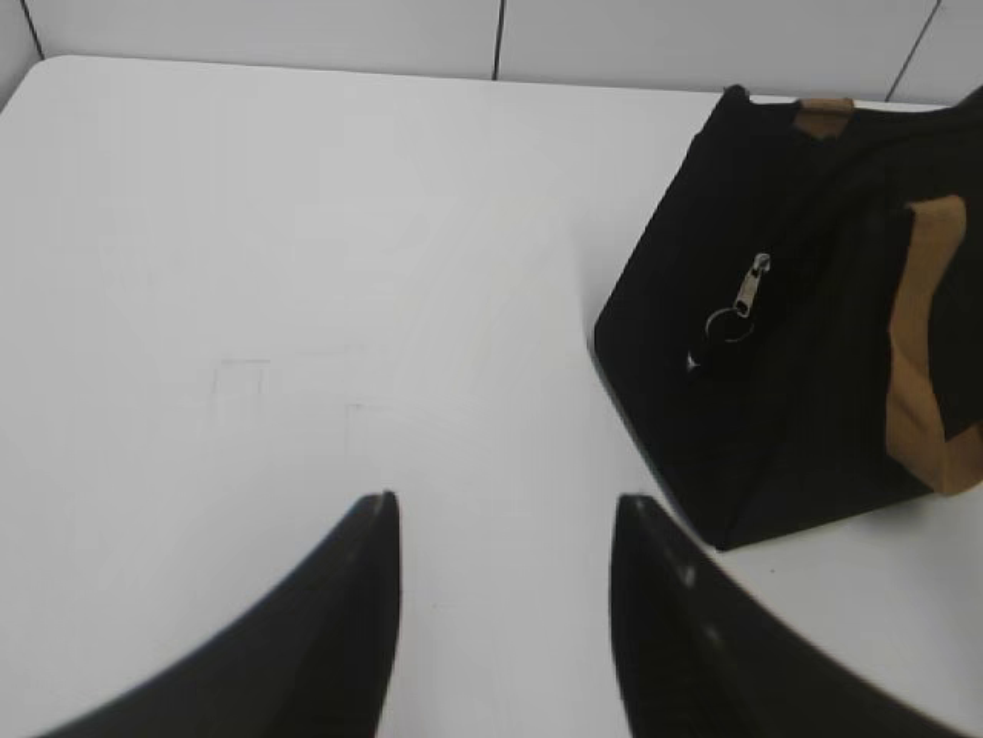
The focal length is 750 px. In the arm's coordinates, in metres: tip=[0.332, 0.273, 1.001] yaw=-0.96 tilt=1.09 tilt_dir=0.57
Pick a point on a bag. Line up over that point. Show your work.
Bag: pixel (800, 354)
Going straight down, the gripper lands: below the image
Gap right in the image ≈ 0.135 m
Gap up in the image ≈ 0.157 m
Image right, in the arm's axes = (cos(yaw), sin(yaw)) = (cos(-0.96), sin(-0.96)) = (0.574, -0.819)
Image up, in the arm's axes = (-sin(yaw), cos(yaw)) = (0.819, 0.574)
Move = gap right * image right + gap up * image up = 0.135 * (0.574, -0.819) + 0.157 * (0.819, 0.574) = (0.206, -0.020) m
Target = tip + move = (0.332, 0.273) + (0.206, -0.020) = (0.538, 0.253) m
Distance to move = sqrt(0.206^2 + (-0.020)^2) = 0.207 m
Lined up before the move (within 0.02 m)? 0.207 >= 0.02, so no
